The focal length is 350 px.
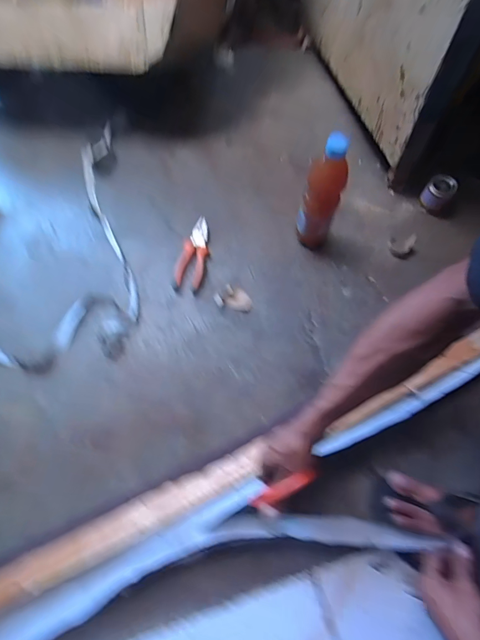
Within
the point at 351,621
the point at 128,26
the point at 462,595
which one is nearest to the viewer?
the point at 462,595

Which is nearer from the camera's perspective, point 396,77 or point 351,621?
point 351,621

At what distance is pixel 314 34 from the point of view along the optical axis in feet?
3.051

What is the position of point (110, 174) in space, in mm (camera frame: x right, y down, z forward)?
(-298, -332, 807)

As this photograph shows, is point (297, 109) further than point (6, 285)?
Yes

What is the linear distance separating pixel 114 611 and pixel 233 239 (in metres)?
0.657

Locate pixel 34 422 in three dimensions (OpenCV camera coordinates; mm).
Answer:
(-353, 177, 606)

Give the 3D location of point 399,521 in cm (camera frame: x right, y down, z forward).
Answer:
(24.0, 30.3, 53.1)

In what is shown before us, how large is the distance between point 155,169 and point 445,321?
69.4 centimetres

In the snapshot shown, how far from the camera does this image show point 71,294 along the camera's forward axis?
0.706 meters

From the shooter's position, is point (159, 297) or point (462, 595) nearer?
point (462, 595)

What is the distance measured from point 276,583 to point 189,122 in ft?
3.579

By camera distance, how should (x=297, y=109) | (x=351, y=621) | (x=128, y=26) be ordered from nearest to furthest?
(x=351, y=621) < (x=128, y=26) < (x=297, y=109)

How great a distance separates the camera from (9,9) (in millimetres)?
671

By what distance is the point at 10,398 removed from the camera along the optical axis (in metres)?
0.621

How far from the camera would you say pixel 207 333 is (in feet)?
2.192

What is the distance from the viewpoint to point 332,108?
0.905 meters

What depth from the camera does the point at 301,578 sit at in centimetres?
51.9

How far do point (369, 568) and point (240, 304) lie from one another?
473 millimetres

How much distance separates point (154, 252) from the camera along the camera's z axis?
73.2 cm

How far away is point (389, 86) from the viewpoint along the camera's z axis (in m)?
0.693

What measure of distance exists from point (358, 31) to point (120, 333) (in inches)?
29.95

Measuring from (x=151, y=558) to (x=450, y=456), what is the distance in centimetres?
50.2
